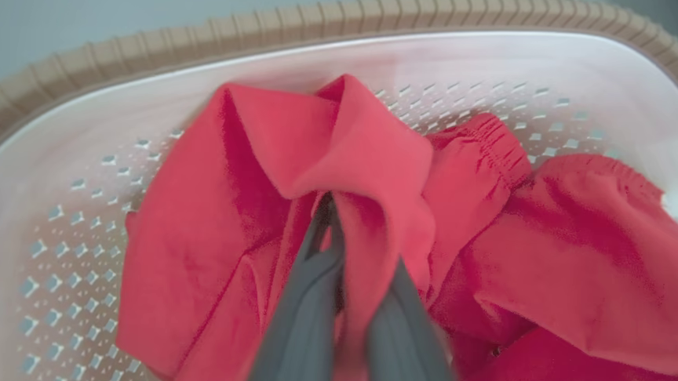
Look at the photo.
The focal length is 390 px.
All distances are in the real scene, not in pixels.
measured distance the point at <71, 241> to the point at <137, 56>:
94 millimetres
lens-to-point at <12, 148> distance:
135 millimetres
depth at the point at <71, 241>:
171 millimetres
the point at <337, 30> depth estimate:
136 millimetres
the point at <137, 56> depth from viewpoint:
124 millimetres
